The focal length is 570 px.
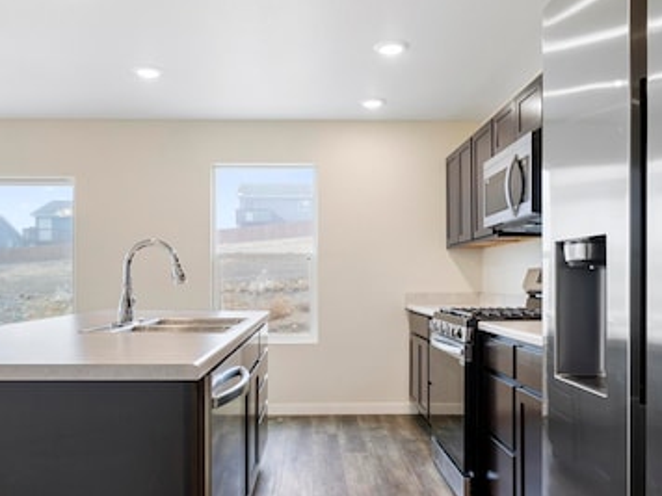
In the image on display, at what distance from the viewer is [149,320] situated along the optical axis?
2906mm

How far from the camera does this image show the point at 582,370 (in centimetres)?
135

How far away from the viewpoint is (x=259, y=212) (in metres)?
4.95

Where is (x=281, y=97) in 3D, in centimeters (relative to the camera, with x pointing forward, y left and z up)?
(426, 36, 109)

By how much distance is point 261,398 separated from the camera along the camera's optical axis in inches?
118

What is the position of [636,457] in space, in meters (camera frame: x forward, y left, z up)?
(1.03, -0.56, -0.39)

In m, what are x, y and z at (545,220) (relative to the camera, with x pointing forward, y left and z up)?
(1.48, -0.55, 0.07)

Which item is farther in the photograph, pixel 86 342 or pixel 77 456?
pixel 86 342

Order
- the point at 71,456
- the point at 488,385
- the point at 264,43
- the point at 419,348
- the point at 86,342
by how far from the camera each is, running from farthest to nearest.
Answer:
the point at 419,348
the point at 264,43
the point at 488,385
the point at 86,342
the point at 71,456

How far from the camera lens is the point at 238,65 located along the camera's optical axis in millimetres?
3667

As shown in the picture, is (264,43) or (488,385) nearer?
(488,385)

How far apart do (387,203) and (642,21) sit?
382 cm

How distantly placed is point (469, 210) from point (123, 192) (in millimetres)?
2843

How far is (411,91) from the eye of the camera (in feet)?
13.7

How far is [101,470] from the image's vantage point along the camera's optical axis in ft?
4.28

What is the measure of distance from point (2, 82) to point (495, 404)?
378 cm

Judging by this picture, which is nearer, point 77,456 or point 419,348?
point 77,456

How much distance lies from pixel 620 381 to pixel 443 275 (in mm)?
3797

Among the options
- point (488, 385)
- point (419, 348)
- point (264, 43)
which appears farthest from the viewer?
point (419, 348)

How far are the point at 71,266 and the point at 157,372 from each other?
399cm

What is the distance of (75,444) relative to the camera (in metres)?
1.31

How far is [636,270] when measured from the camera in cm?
104

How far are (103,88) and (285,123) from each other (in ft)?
4.79
